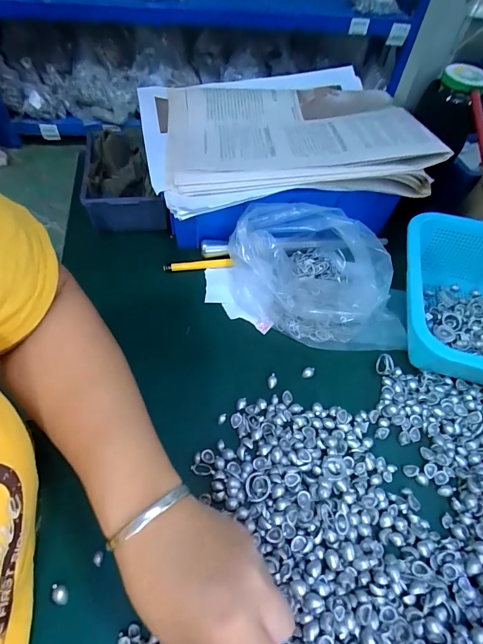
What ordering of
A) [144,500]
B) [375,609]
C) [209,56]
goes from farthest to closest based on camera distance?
[209,56], [375,609], [144,500]

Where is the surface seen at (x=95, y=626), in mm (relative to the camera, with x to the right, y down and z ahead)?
(-97, 202, 235)

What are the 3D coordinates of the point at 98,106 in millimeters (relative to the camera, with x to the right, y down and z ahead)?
(-816, -1231, 2018)

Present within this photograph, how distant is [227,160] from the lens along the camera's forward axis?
0.35 meters

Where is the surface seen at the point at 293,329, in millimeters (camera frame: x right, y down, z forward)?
(56, 8, 379)

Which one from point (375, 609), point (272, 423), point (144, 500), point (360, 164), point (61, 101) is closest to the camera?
point (144, 500)

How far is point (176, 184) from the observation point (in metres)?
0.34

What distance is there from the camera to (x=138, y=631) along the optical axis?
0.23 meters

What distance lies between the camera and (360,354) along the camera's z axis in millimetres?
370

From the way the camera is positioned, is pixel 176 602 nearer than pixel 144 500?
Yes

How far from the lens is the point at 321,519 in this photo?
0.28 metres

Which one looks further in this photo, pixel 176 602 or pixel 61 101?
pixel 61 101

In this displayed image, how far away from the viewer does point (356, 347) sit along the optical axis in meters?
0.37

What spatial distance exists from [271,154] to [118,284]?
0.21m

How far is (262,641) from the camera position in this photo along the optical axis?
19.0cm

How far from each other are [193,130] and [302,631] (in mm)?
462

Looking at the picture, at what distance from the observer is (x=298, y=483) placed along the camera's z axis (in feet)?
0.93

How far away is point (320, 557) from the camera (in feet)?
0.86

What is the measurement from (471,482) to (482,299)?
0.21m

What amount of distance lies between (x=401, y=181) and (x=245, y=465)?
315mm

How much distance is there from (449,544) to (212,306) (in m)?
0.29

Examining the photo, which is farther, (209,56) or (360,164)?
(209,56)

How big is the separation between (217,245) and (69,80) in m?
2.60
